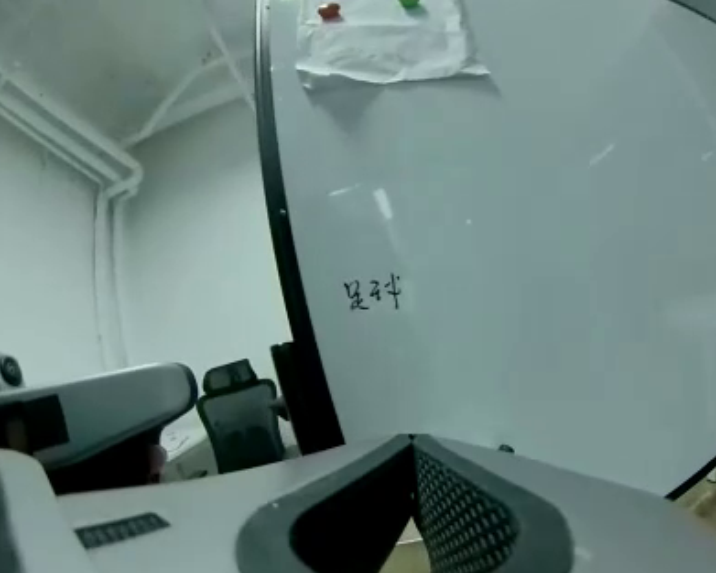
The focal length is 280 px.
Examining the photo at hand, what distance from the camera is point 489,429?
0.193 meters

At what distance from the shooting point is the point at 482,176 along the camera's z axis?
0.227 metres

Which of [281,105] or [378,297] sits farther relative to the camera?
[281,105]

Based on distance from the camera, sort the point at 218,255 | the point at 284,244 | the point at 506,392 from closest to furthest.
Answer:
the point at 506,392 → the point at 284,244 → the point at 218,255

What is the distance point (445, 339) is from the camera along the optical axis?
0.696ft

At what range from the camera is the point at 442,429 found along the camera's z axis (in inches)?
7.83

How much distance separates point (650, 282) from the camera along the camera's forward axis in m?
0.191

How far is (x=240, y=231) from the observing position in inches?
83.66

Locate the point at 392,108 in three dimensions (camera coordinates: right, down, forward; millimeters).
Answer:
(28, -172, 245)

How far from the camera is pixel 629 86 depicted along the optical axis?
0.218 meters

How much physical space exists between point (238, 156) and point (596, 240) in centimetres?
258.4

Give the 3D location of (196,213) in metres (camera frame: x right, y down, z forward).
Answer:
(-1.336, -0.605, 2.189)

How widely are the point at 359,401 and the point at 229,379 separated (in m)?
1.707

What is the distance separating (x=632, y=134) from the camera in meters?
0.211

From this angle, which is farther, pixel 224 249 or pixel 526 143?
pixel 224 249

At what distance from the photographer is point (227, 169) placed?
2.217 meters

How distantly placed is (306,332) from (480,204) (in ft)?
0.606

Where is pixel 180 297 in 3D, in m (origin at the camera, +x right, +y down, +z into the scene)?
(-1.417, 0.069, 2.099)

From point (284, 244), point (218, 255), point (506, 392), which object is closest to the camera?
point (506, 392)

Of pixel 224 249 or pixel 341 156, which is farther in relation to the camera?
pixel 224 249

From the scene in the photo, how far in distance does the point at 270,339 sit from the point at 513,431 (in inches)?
77.59

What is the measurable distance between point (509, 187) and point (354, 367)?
21.1cm

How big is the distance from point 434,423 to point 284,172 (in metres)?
0.254
